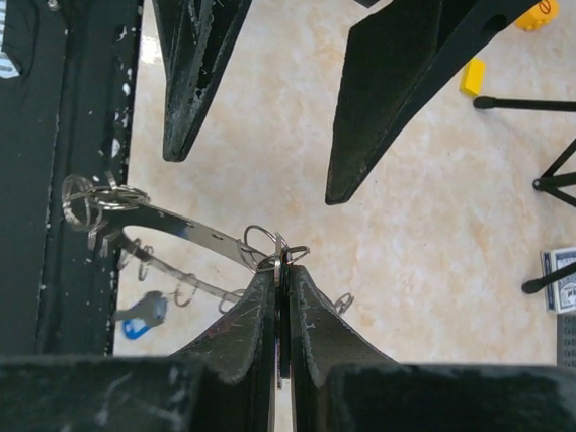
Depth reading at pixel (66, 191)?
40.5 cm
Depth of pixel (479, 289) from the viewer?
58.2 cm
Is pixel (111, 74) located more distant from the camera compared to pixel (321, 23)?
no
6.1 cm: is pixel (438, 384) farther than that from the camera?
no
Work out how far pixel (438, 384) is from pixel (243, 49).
50.0 cm
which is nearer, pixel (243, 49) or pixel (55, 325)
pixel (55, 325)
